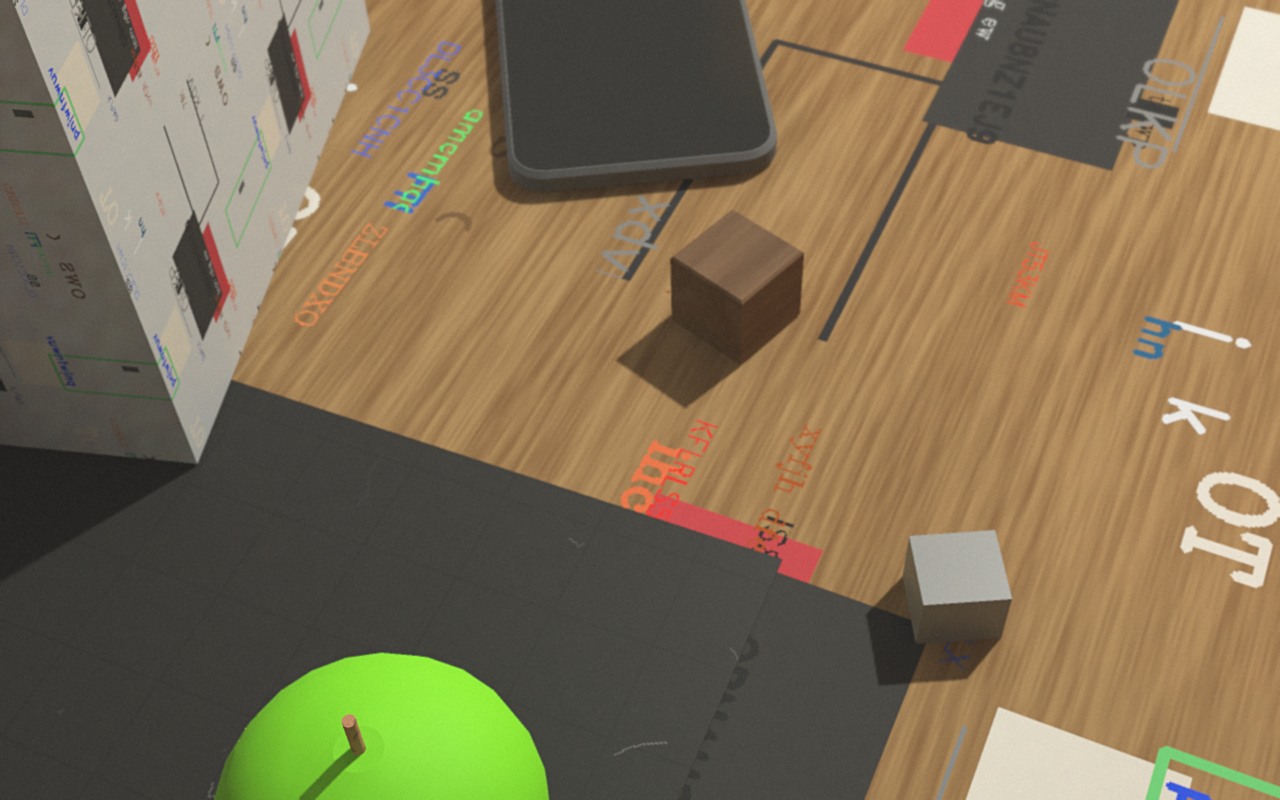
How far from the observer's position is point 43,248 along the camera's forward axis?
34.0 cm

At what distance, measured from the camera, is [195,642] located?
0.36 m

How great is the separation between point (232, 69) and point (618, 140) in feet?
0.37

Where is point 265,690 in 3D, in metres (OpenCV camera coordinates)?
(-0.082, 0.064, 0.354)

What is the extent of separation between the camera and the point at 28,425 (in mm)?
392

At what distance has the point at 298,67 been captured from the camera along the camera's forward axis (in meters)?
0.44

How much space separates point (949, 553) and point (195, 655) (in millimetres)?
169

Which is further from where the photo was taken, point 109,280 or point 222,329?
point 222,329

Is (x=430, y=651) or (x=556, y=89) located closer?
(x=430, y=651)

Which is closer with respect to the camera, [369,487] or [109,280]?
[109,280]

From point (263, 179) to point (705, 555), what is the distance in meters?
0.15

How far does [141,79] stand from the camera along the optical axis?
1.128 feet

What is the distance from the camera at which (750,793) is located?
0.34 metres

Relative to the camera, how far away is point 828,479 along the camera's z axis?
38.7 cm

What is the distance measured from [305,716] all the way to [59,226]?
0.12 m

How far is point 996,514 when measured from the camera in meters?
0.38

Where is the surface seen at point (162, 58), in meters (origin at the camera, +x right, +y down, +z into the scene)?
(-0.105, -0.075, 0.353)
